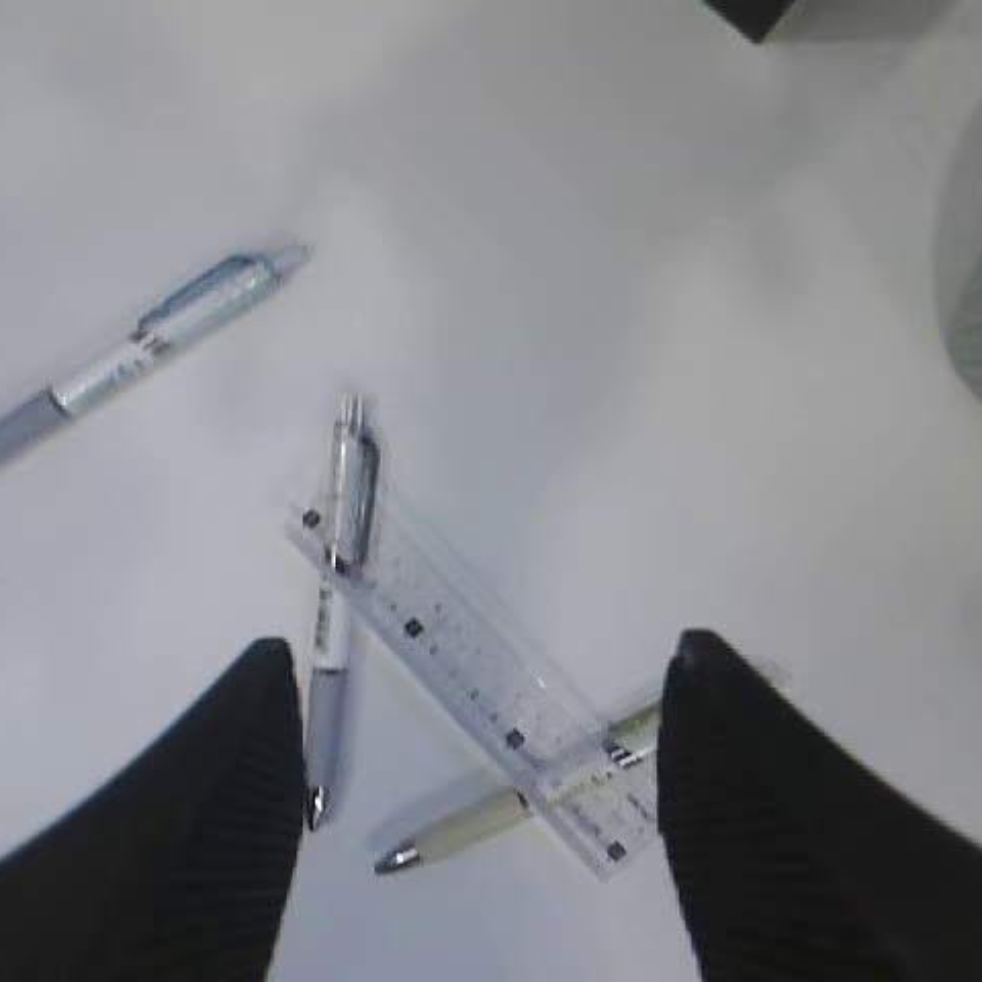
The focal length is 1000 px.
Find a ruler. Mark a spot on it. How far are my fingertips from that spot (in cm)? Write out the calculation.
Where the fingertips would meet: pixel (475, 662), depth ≈ 12.1 cm
Ruler: pixel (414, 594), depth ≈ 34.3 cm
Ahead = object depth - fingertip depth = 34.3 - 12.1 = 22.2 cm
Right of the fingertips ≈ -2.3 cm
Down from the fingertips ≈ 2.3 cm
Distance = √(ahead² + right² + down²) = √(22.2² + (-2.3)² + 2.3²) = 22.4 cm
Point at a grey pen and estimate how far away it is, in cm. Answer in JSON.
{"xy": [242, 281], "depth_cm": 34.0}
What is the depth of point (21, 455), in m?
0.345
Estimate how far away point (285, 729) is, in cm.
10.9
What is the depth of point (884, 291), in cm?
34.7
